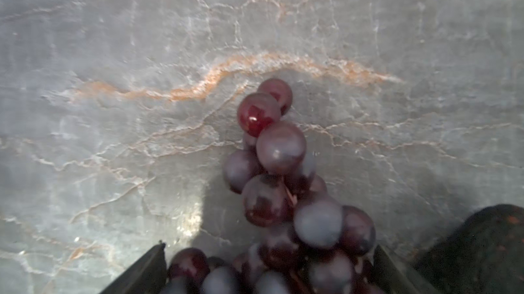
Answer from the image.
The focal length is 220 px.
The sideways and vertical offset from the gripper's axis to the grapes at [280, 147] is 0.01 m right and 0.05 m up.
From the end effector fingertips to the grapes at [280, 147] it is 0.05 m.
